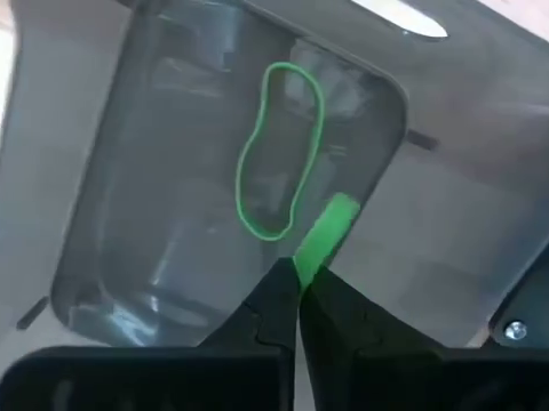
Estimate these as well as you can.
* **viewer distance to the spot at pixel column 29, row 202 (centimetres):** 16.6
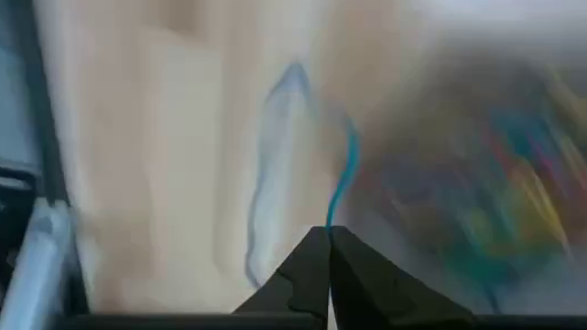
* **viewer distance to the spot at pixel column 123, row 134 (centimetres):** 21.4
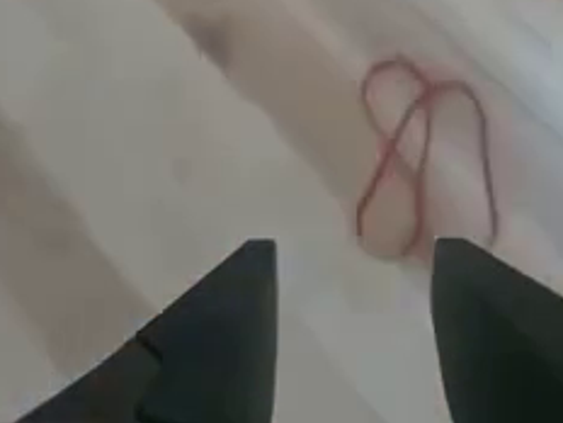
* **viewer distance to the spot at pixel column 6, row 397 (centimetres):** 33.7
